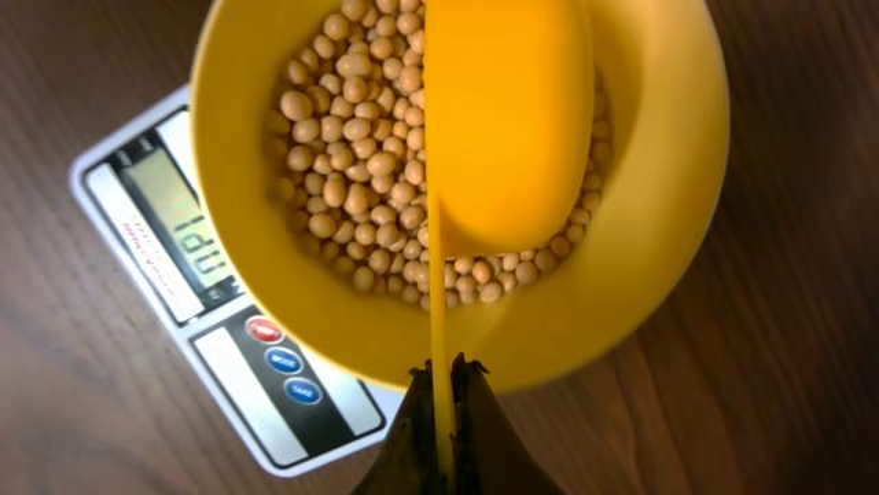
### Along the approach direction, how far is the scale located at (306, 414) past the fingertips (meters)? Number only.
0.063

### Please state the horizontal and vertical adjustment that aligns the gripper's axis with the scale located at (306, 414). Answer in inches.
left 2.1 / down 2.6

